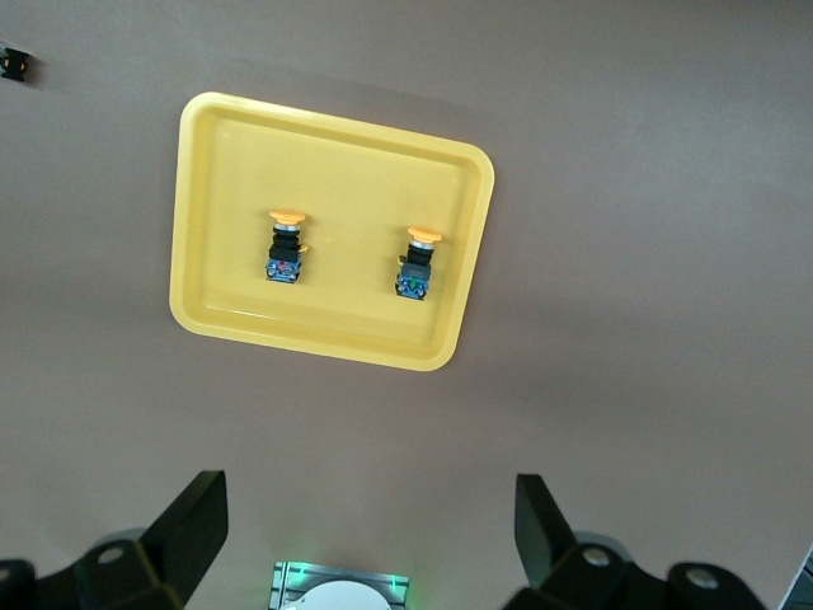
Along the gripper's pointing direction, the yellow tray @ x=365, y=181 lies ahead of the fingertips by 16.1in.
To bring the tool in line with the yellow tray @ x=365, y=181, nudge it left.
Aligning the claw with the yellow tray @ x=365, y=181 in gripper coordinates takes 1.4in left and 6.1in up.
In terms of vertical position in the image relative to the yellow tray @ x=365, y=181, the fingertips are further down.
